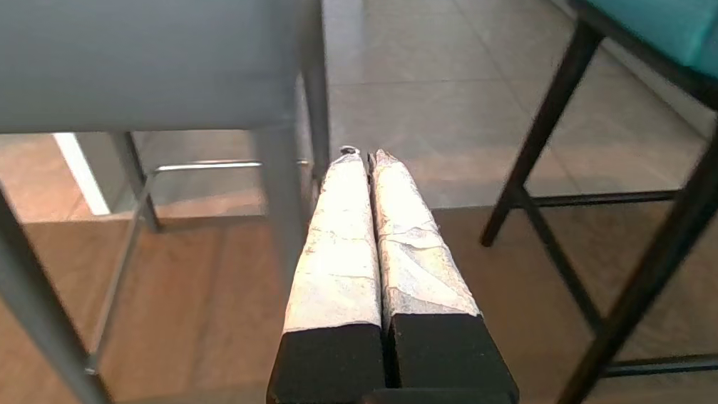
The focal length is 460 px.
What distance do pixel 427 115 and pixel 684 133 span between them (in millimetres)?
691

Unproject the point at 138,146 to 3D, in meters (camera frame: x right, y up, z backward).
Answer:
(-0.616, 0.155, -1.248)

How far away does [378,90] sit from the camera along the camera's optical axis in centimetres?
148.8

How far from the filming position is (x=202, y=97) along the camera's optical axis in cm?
36.2

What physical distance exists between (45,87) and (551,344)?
2.820ft

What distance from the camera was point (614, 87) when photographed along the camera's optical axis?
148.9 cm

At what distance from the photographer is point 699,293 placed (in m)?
0.934

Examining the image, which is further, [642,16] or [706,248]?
[706,248]

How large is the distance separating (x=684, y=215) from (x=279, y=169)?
1.414 feet

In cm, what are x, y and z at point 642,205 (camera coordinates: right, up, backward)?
(65.3, -0.8, -110.6)

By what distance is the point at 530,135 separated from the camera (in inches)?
31.13

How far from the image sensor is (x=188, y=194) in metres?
1.120

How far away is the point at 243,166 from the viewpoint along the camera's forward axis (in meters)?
1.115

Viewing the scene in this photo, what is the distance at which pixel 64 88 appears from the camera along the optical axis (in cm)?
34.8

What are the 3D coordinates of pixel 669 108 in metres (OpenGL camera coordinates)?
(0.905, 0.273, -1.398)

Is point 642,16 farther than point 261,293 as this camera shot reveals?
No

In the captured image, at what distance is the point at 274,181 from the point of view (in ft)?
1.404

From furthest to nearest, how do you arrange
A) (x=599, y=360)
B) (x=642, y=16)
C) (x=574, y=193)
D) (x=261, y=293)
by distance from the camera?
(x=574, y=193)
(x=261, y=293)
(x=599, y=360)
(x=642, y=16)

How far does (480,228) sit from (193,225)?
0.653 m

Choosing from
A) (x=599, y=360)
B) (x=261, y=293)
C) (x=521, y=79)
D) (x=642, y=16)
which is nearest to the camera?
(x=642, y=16)

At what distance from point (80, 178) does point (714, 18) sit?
3.577 ft

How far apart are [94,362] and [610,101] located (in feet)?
4.888

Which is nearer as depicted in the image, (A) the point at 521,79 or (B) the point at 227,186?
(B) the point at 227,186
